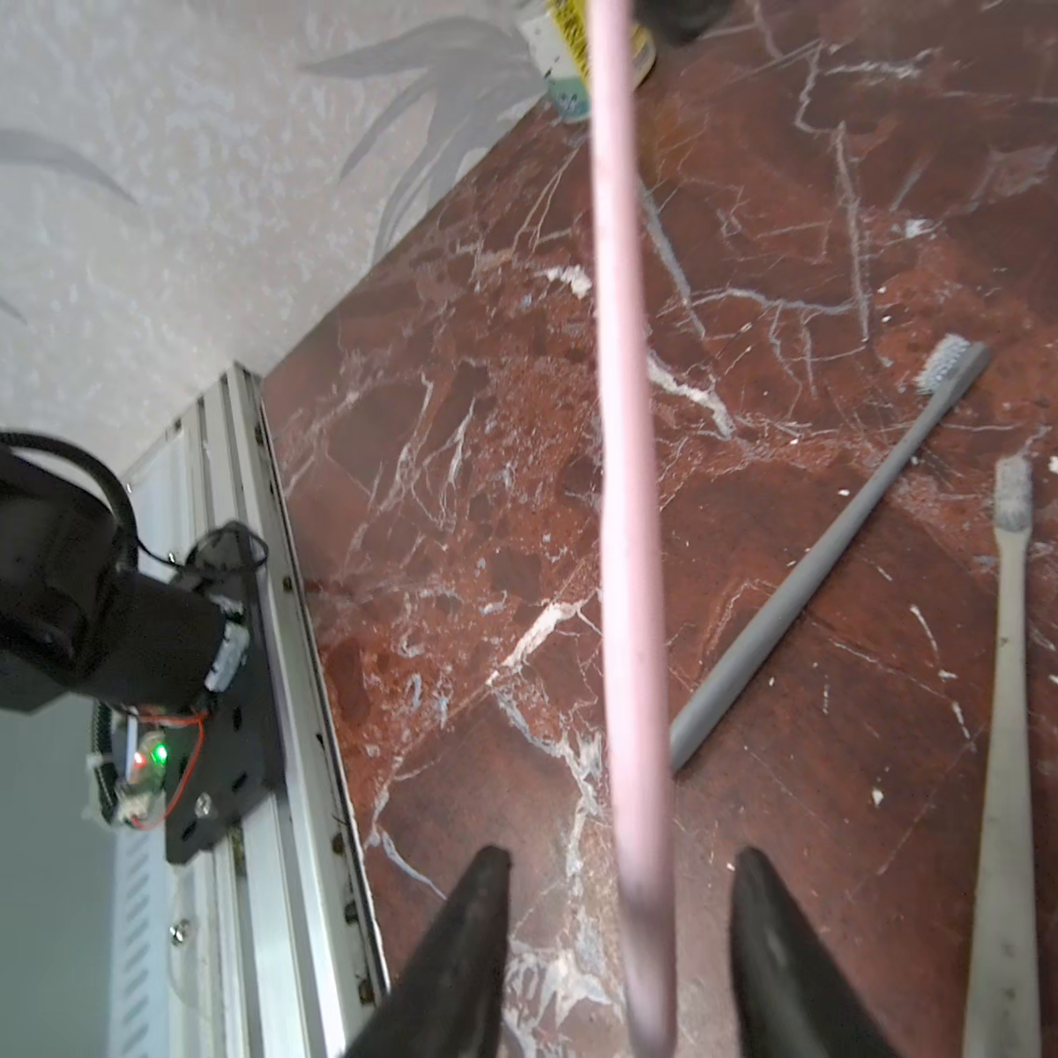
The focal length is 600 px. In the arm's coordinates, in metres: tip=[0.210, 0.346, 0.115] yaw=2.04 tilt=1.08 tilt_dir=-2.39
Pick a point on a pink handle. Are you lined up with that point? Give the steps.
Pink handle: pixel (643, 725)
Spot straight below the gripper: (783, 897)
Gap right in the picture ~ 0.018 m (measured in the arm's xy plane; from this camera angle, the point appears left of the landing spot)
Gap up in the picture ~ 0.013 m
Picture right, in the arm's axes = (cos(yaw), sin(yaw)) = (cos(2.04), sin(2.04)) = (-0.452, 0.892)
Picture up, in the arm's axes = (-sin(yaw), cos(yaw)) = (-0.892, -0.452)
Move = gap right * picture right + gap up * picture up = 0.018 * (-0.452, 0.892) + 0.013 * (-0.892, -0.452) = (-0.020, 0.010) m
Target = tip + move = (0.210, 0.346) + (-0.020, 0.010) = (0.190, 0.356) m
Distance to move = sqrt((-0.020)**2 + 0.010**2) = 0.022 m
Lined up (within 0.02 m)? 0.022 >= 0.02, so no
